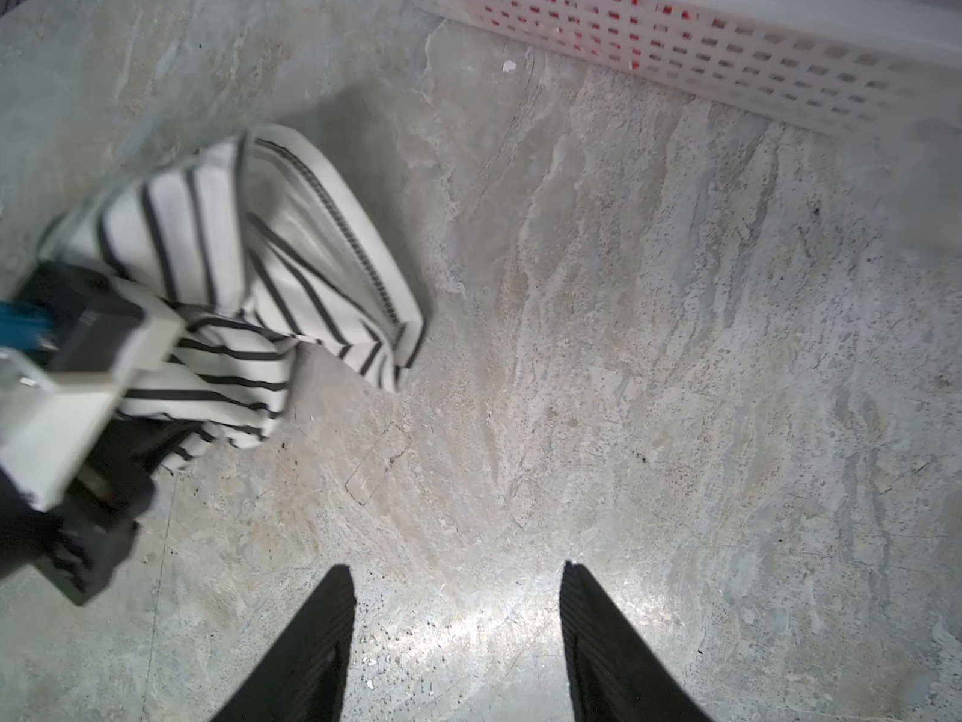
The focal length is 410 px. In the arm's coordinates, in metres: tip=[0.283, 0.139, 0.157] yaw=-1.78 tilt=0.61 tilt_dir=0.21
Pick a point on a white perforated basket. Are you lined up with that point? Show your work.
White perforated basket: pixel (837, 66)
Spot straight below the gripper: (518, 468)
Offset right in the image ≈ 0.129 m
Offset up in the image ≈ 0.158 m
Image right, in the arm's axes = (cos(yaw), sin(yaw)) = (cos(-1.78), sin(-1.78)) = (-0.208, -0.978)
Image up, in the arm's axes = (-sin(yaw), cos(yaw)) = (0.978, -0.208)
Move = offset right * image right + offset up * image up = 0.129 * (-0.208, -0.978) + 0.158 * (0.978, -0.208) = (0.128, -0.159) m
Target = tip + move = (0.283, 0.139) + (0.128, -0.159) = (0.411, -0.020) m
Distance to move = sqrt(0.128^2 + (-0.159)^2) = 0.204 m
Lined up (within 0.02 m)? 0.204 >= 0.02, so no
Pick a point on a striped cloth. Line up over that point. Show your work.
Striped cloth: pixel (244, 231)
Spot straight below the gripper: (518, 468)
Offset right in the image ≈ -0.112 m
Offset up in the image ≈ 0.110 m
Image right, in the arm's axes = (cos(yaw), sin(yaw)) = (cos(-1.78), sin(-1.78)) = (-0.208, -0.978)
Image up, in the arm's axes = (-sin(yaw), cos(yaw)) = (0.978, -0.208)
Move = offset right * image right + offset up * image up = -0.112 * (-0.208, -0.978) + 0.110 * (0.978, -0.208) = (0.131, 0.087) m
Target = tip + move = (0.283, 0.139) + (0.131, 0.087) = (0.414, 0.226) m
Distance to move = sqrt(0.131^2 + 0.087^2) = 0.157 m
Lined up already (within 0.02 m)? 0.157 >= 0.02, so no
